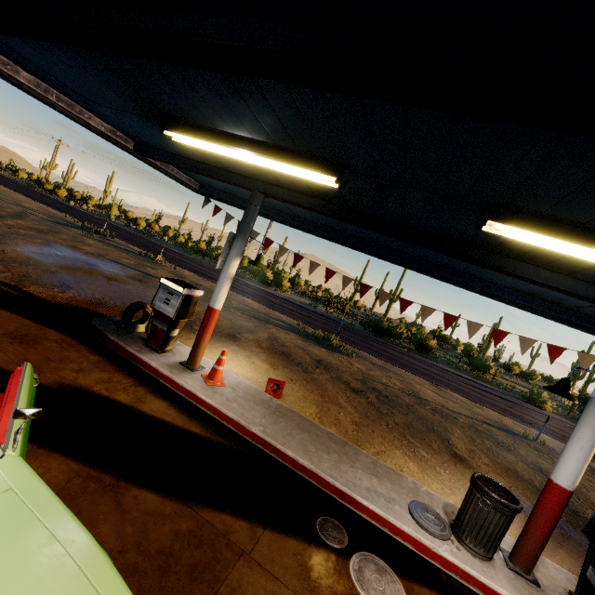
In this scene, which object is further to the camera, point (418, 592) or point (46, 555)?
point (418, 592)

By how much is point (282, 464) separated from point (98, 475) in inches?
99.6

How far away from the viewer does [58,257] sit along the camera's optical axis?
11273mm

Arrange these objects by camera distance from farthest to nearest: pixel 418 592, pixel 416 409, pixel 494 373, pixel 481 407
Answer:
pixel 494 373, pixel 481 407, pixel 416 409, pixel 418 592

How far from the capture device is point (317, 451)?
5.12 metres

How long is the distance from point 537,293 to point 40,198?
1598 inches

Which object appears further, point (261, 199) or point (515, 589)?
point (261, 199)

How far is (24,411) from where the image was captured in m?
2.29

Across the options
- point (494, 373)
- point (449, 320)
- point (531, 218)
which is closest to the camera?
point (531, 218)

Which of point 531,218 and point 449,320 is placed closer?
point 531,218

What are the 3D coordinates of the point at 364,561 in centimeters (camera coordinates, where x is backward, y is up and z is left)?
(-359, -319, -81)

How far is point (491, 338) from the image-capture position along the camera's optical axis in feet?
150

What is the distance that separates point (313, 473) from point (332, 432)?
4.77 feet

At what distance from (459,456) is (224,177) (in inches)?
344

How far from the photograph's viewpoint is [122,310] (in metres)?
8.50

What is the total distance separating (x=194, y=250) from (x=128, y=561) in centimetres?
3560

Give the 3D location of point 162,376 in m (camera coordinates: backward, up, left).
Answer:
(-5.68, -1.50, 2.58)

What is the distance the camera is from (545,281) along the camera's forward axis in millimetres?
4250

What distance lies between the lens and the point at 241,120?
3494mm

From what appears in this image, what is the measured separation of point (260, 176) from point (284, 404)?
4.64m

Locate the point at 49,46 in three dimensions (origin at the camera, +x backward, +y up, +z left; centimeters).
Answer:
(-362, 306, 301)

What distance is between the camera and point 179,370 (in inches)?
235

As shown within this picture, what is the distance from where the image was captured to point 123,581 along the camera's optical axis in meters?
1.68
